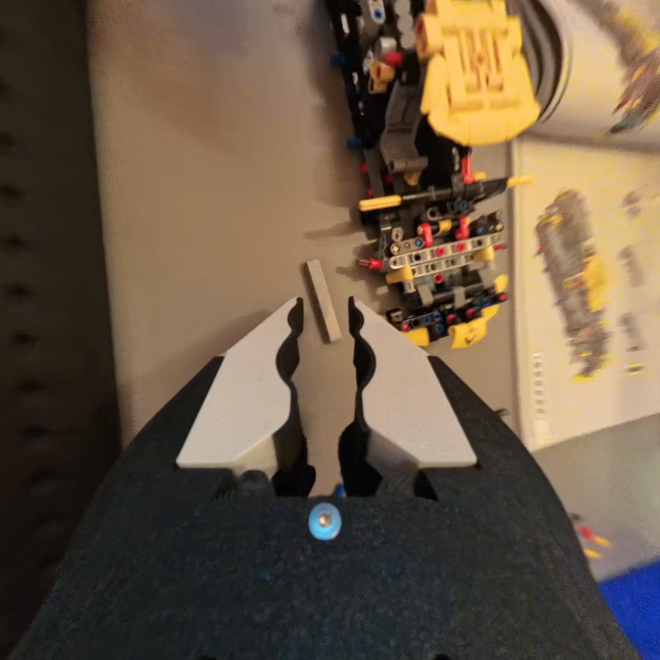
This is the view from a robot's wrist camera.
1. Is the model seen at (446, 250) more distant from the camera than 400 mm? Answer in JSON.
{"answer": false}
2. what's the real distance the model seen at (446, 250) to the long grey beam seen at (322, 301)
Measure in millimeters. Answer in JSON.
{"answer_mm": 86}
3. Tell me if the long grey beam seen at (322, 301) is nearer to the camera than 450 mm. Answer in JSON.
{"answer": true}
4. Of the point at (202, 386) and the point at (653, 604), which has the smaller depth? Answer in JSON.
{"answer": "point at (202, 386)"}
